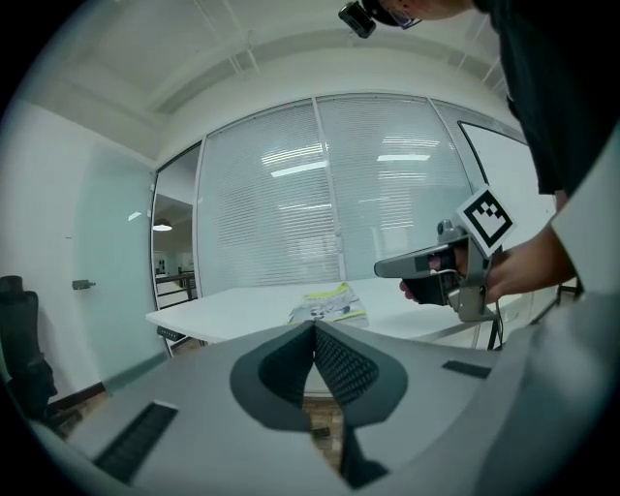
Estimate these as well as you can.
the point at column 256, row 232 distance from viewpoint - 91 centimetres
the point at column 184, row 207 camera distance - 175 centimetres
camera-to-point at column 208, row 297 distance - 67 centimetres
